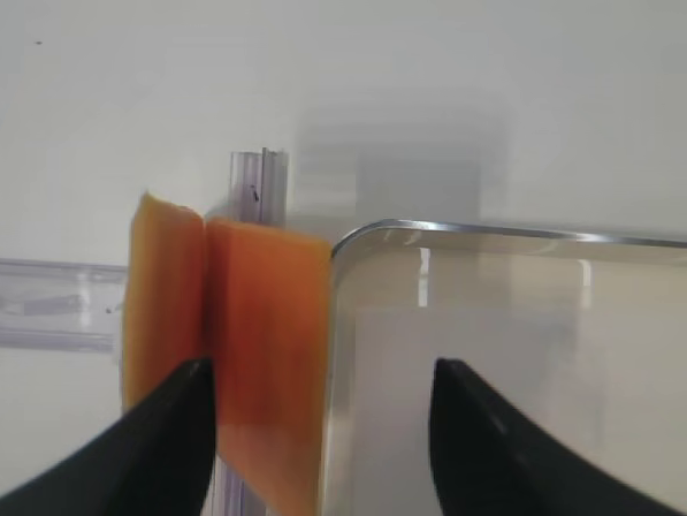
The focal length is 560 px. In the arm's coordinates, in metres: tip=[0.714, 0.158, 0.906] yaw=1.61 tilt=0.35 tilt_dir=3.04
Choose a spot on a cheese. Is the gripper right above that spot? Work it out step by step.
Cheese: pixel (261, 357)
Going straight down, the gripper lands at: (317, 354)
Offset right in the picture ≈ -0.016 m
Offset up in the picture ≈ -0.005 m
Picture right, in the arm's axes = (cos(yaw), sin(yaw)) = (cos(1.61), sin(1.61)) = (-0.039, 0.999)
Picture up, in the arm's axes = (-sin(yaw), cos(yaw)) = (-0.999, -0.039)
Move = offset right × picture right + offset up × picture up = -0.016 × (-0.039, 0.999) + (-0.005) × (-0.999, -0.039) = (0.006, -0.016) m
Goal = tip + move = (0.714, 0.158) + (0.006, -0.016) = (0.720, 0.142) m
Length of the move = √(0.006² + (-0.016)²) = 0.017 m
Lined up (within 0.02 m)? 0.017 < 0.02, so yes
